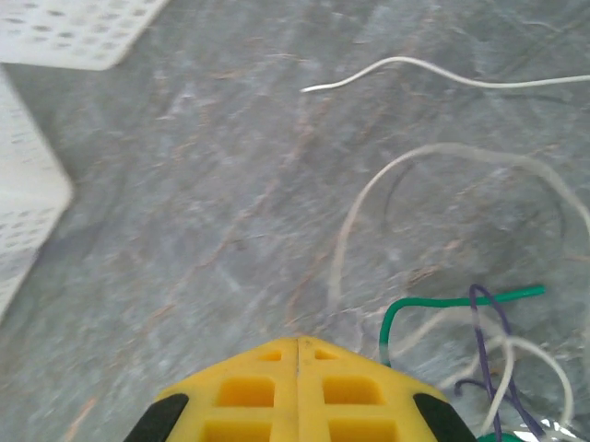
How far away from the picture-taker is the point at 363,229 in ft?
0.554

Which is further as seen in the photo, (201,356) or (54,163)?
(54,163)

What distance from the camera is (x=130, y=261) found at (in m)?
0.247

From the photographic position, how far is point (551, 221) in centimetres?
13.4

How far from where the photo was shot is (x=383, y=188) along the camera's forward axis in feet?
0.541

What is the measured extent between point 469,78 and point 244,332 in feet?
0.545

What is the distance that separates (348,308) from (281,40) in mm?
144

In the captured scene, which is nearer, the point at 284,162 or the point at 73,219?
the point at 284,162

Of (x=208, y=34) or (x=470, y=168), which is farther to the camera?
(x=208, y=34)

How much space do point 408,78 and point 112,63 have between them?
0.674ft

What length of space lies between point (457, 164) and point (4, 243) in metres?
0.294

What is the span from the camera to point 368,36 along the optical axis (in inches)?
6.71

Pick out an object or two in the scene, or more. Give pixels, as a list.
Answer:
- green cable (433, 302)
- white cable (443, 73)
- purple strand (480, 338)

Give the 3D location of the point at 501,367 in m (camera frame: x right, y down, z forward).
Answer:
(0.080, 0.059, 0.141)

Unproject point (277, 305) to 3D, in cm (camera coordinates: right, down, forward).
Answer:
(-1.1, 4.6, 19.0)

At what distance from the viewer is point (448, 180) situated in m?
0.152

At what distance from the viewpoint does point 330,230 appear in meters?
0.177

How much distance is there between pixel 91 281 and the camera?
10.49 inches
